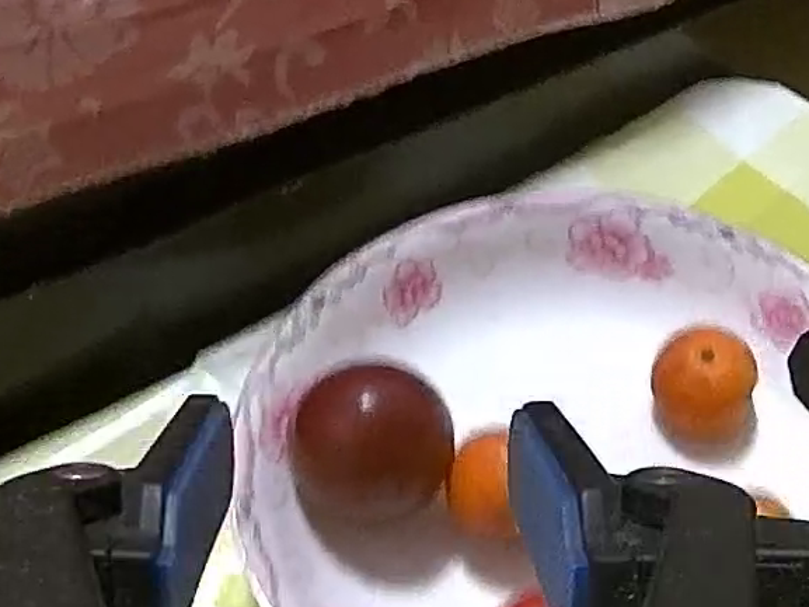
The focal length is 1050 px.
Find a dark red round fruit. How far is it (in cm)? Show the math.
Pixel: (375, 436)
Edges: (292, 442), (453, 442)
Apparent size = 453 - 292 = 161 px
Physical size: about 4.0 cm
Depth = focal length * physical size / apparent size = 1050 * 4.0 / 161 = 26.1 cm
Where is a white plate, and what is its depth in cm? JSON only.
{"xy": [530, 297], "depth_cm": 31.7}
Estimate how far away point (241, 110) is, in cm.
30.6
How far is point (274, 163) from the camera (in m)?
0.312
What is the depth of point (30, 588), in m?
0.080
